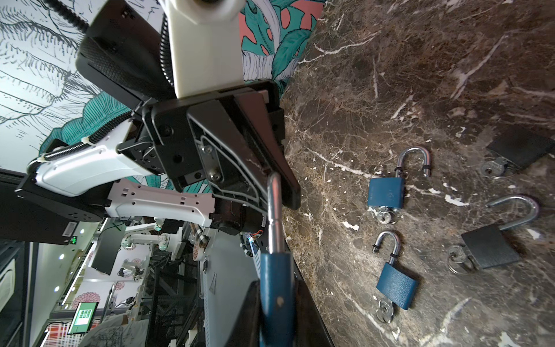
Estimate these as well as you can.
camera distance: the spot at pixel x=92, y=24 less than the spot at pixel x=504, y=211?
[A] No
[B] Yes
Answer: B
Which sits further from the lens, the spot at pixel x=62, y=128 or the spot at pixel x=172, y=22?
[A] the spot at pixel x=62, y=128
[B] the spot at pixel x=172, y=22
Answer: A
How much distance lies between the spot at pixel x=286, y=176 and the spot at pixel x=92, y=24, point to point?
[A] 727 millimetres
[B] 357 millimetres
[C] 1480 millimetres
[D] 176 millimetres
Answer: D
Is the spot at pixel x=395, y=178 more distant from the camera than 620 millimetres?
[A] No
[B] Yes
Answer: A
